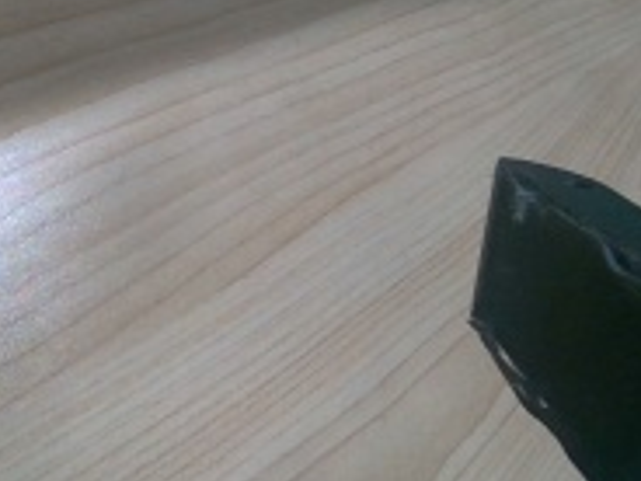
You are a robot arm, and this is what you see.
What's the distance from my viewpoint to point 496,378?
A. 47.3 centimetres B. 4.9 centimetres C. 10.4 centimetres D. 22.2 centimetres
D.
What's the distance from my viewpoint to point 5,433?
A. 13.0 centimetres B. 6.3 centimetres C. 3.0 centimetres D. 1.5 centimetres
A.
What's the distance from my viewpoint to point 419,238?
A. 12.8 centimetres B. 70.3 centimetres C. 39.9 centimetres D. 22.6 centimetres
D.
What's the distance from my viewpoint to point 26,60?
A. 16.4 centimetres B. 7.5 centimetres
A.
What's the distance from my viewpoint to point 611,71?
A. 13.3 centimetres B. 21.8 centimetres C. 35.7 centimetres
C.
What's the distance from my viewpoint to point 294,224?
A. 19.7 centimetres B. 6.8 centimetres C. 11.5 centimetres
A.
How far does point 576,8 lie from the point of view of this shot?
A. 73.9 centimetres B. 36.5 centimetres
B.
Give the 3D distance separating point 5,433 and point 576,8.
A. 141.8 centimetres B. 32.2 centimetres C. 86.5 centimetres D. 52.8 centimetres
B.
